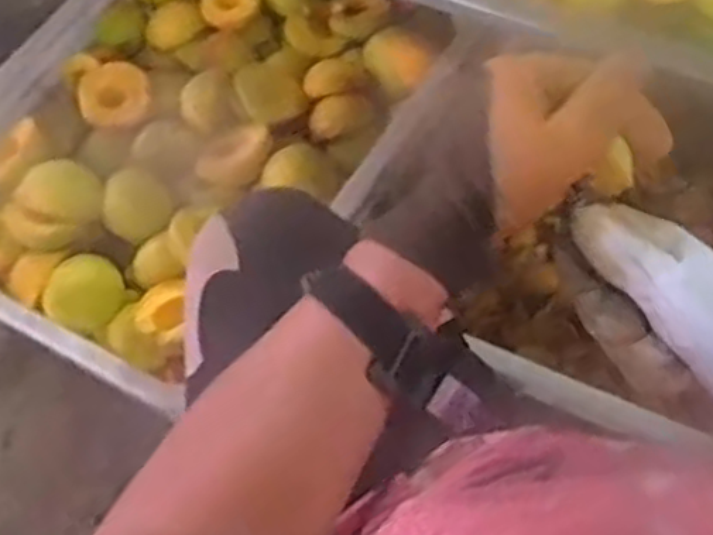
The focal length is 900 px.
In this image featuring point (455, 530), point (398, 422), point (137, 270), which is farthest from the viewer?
point (137, 270)

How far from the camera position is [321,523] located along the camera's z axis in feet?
1.331

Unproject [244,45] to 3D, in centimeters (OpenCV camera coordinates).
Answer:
(-10.7, -22.4, 91.8)

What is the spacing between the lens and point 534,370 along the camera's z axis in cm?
66.7

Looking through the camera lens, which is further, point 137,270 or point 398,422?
point 137,270

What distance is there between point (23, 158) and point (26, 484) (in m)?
0.357

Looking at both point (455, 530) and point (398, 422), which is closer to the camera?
point (455, 530)

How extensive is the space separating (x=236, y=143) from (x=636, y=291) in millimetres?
494

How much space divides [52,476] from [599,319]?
720 mm

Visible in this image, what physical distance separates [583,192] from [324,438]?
18.0 centimetres

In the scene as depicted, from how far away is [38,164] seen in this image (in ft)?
2.777

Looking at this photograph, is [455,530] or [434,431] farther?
[434,431]

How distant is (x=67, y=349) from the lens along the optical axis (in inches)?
29.03

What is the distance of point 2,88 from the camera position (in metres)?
0.898

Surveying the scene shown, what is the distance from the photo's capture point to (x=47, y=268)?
2.706ft

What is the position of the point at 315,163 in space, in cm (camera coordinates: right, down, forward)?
(-3.2, -9.4, 81.3)

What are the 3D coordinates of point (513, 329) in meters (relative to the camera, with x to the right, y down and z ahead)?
(0.148, 0.057, 0.831)

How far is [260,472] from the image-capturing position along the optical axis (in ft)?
1.312

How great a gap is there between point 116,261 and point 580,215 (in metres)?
0.513

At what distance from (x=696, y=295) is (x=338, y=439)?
0.598 ft

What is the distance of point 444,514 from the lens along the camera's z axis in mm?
352

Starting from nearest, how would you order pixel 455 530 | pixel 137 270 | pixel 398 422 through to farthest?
pixel 455 530
pixel 398 422
pixel 137 270

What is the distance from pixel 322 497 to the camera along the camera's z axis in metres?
0.408
